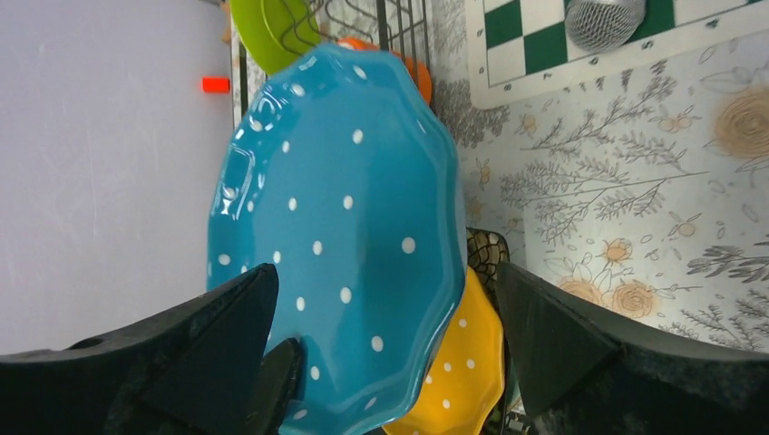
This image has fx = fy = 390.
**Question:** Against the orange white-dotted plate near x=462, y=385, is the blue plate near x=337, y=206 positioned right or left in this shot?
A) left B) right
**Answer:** A) left

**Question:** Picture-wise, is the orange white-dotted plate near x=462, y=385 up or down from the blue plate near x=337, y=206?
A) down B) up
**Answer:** A) down

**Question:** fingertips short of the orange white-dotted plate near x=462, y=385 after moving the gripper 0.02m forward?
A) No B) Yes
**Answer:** B) Yes

